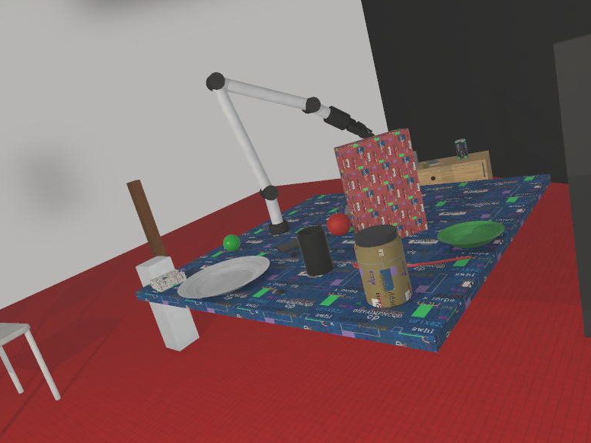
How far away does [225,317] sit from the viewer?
9.283 feet

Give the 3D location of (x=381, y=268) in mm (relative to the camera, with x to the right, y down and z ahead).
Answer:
(157, 85, 787)

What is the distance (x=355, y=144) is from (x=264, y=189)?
47.7 centimetres

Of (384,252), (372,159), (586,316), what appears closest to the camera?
(384,252)

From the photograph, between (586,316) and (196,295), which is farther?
(586,316)

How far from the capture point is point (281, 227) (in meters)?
1.499

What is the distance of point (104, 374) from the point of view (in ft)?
8.262

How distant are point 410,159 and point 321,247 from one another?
332mm

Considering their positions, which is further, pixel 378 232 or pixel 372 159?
pixel 372 159

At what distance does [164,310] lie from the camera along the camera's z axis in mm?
2479

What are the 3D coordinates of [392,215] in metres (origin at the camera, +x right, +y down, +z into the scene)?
(0.255, -0.017, 1.133)

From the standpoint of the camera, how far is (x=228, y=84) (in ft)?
4.523

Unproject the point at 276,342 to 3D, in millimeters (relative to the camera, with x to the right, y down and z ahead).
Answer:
(-106, 658, 2358)

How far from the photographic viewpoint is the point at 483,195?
4.341ft

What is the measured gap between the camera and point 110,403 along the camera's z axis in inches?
87.15

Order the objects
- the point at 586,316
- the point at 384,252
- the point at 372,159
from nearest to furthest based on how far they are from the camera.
the point at 384,252
the point at 372,159
the point at 586,316

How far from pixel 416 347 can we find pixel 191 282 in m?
0.700

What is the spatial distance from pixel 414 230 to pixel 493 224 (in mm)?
201

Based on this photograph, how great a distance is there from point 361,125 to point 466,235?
0.691 m

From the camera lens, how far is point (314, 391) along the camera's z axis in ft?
6.134

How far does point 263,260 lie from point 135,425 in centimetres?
129.1

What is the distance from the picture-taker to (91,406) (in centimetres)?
222.5
